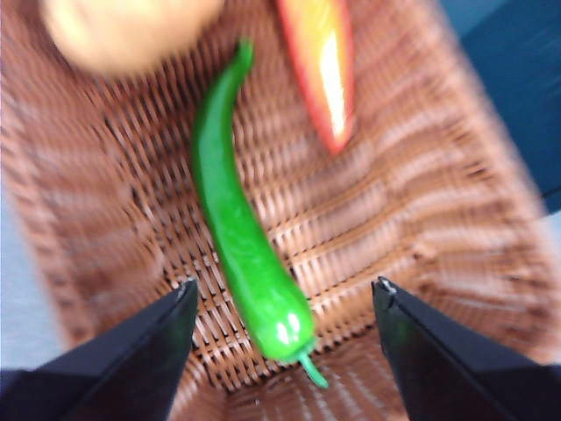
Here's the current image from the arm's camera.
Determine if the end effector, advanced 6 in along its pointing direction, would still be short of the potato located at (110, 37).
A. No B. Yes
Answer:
A
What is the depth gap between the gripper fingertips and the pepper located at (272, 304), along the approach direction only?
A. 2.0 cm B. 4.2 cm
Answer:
B
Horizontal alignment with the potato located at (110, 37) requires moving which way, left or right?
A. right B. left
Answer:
B
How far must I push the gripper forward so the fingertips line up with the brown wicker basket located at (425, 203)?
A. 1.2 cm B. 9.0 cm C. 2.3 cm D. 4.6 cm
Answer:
B
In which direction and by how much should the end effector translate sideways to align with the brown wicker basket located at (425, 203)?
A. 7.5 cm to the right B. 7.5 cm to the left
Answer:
A
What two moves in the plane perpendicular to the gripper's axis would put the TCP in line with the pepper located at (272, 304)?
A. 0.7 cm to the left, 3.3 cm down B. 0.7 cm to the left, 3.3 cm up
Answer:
A
